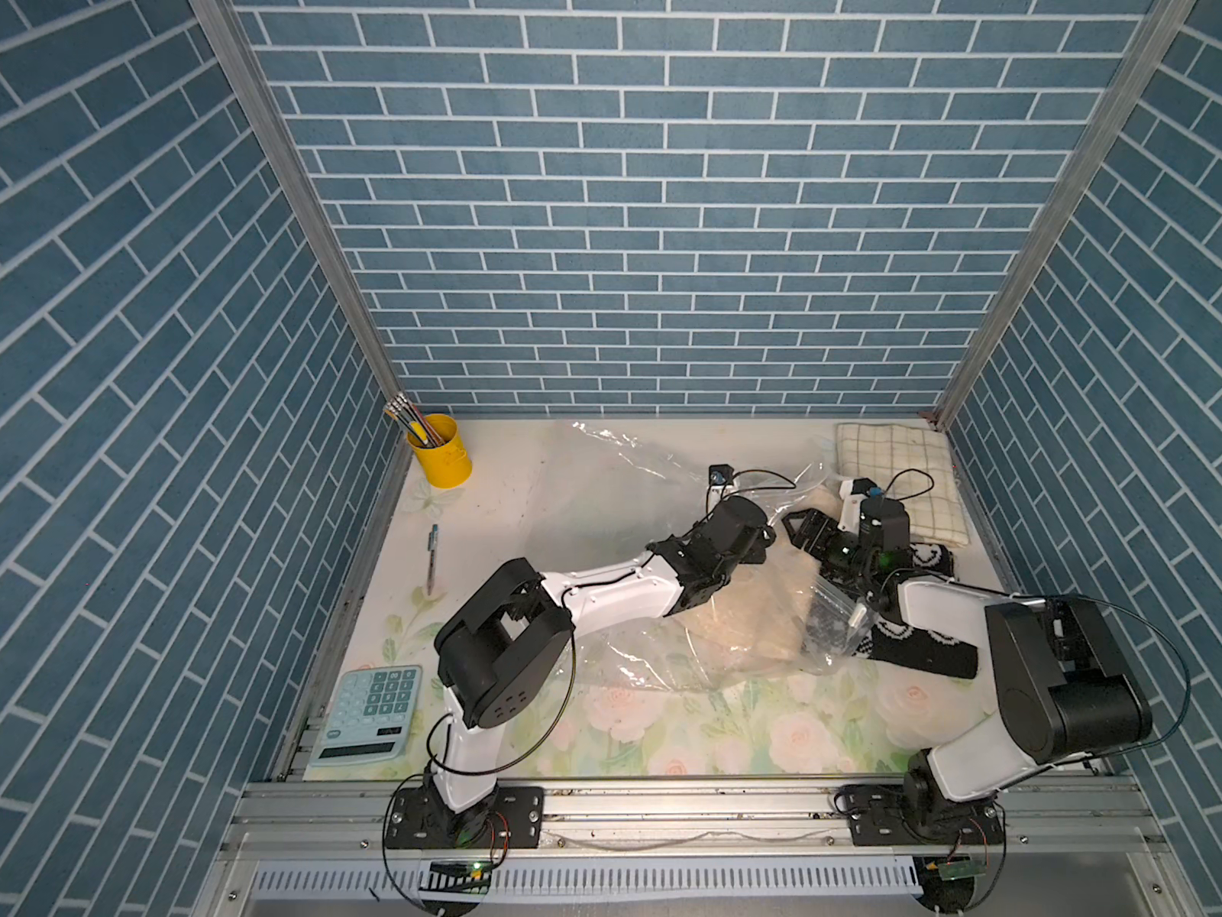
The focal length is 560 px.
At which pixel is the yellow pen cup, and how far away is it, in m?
(447, 464), 1.053 m
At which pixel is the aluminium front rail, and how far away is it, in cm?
(708, 844), 74.0 cm
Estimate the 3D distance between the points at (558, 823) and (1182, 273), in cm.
107.9
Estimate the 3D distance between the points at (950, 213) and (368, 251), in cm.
98.0
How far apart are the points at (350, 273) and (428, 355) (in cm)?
20.4
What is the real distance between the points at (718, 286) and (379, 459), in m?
0.767
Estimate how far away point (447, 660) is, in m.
0.511
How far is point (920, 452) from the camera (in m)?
1.112
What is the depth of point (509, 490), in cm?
111.6
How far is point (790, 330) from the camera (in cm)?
109.3
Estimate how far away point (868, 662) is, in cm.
88.6
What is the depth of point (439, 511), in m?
1.077
